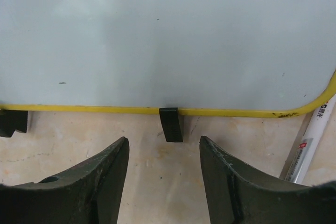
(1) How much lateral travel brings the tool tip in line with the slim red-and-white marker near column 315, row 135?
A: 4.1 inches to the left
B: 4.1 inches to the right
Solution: B
